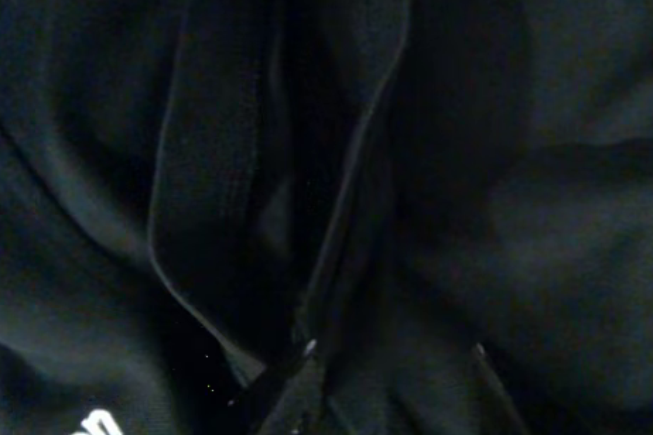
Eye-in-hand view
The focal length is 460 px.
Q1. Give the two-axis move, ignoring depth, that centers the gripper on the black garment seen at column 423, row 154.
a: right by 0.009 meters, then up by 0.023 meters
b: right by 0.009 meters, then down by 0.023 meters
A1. a

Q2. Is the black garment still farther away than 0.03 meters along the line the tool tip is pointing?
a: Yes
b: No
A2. a

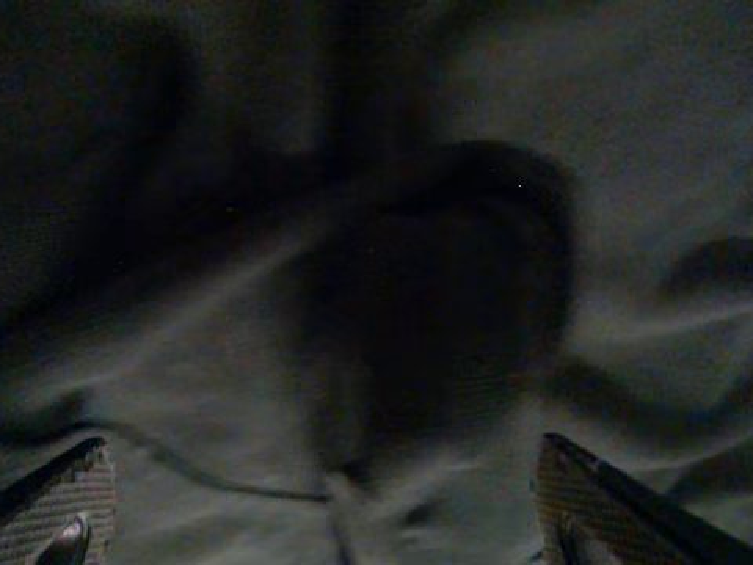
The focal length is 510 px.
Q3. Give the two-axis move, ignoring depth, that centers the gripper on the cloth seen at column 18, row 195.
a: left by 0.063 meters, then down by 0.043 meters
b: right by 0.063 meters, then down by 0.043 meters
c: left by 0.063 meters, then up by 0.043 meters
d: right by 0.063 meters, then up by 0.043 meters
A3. c

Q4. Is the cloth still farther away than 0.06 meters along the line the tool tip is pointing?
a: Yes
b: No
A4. b

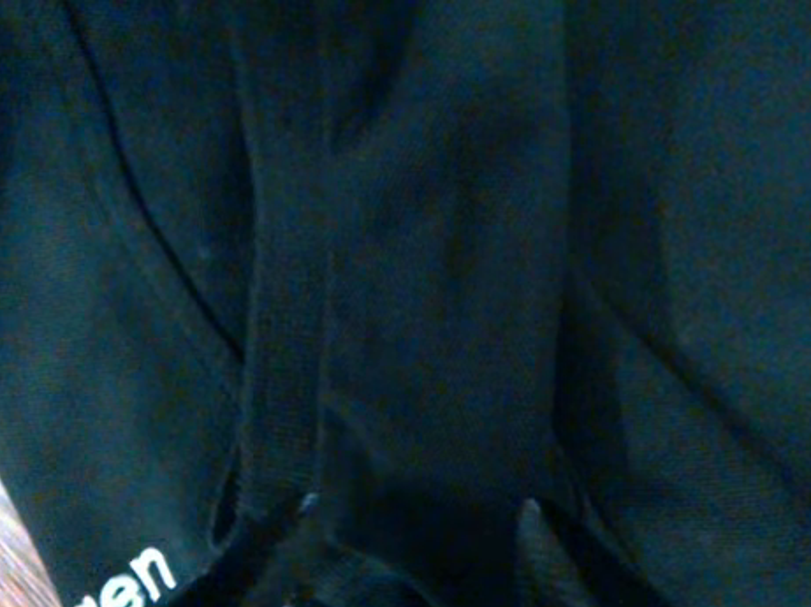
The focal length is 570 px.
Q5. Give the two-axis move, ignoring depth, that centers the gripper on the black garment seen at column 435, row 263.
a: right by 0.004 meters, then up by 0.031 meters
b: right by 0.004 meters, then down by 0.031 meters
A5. a

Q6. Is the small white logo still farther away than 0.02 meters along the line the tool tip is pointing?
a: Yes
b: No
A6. b

